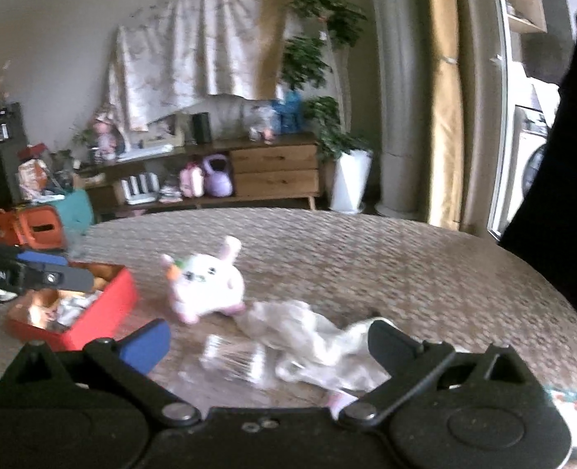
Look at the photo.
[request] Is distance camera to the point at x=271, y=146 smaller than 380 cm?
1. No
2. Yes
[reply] 2
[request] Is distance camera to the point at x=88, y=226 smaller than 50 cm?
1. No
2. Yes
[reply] 1
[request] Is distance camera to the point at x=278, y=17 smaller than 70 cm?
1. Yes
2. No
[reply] 2
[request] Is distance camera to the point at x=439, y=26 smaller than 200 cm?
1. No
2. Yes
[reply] 2
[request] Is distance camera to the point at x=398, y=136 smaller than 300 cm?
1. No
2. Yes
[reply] 2
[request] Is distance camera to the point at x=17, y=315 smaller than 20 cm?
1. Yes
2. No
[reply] 2
